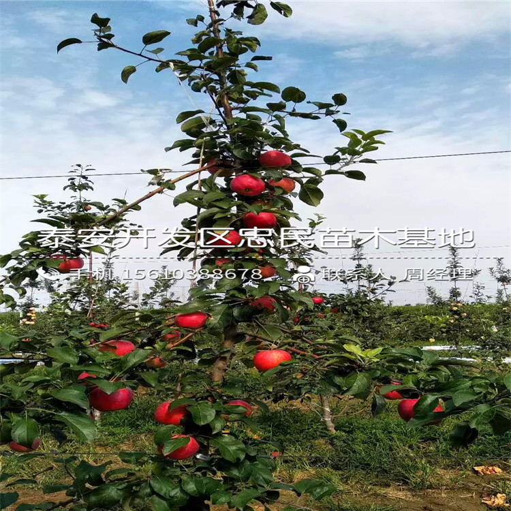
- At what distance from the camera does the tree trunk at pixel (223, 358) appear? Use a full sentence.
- The camera sees the tree trunk at pixel (223, 358) at a depth of 1.80 m.
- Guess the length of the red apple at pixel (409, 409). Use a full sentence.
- The longest side of the red apple at pixel (409, 409) is approximately 0.09 m.
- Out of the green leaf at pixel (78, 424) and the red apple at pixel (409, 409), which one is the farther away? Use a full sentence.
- Of the green leaf at pixel (78, 424) and the red apple at pixel (409, 409), the one sitting further away is the red apple.
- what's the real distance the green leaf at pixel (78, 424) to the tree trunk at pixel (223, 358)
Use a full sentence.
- A string stretched from the green leaf at pixel (78, 424) to the tree trunk at pixel (223, 358) would measure 0.49 m.
